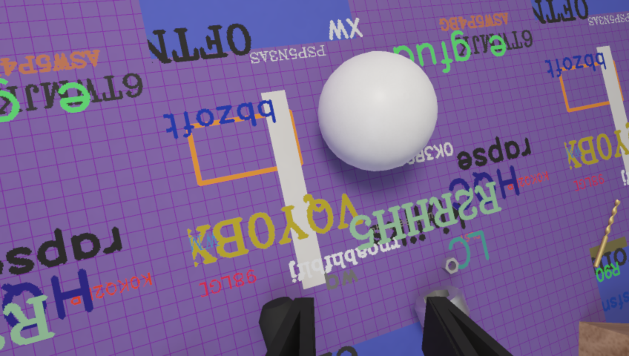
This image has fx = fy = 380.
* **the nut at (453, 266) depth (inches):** 10
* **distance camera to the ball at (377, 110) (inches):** 7
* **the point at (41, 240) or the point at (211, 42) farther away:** point at (211, 42)
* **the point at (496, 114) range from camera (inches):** 11
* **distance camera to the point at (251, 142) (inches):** 9
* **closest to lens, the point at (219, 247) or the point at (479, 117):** point at (219, 247)
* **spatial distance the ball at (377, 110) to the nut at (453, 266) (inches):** 5
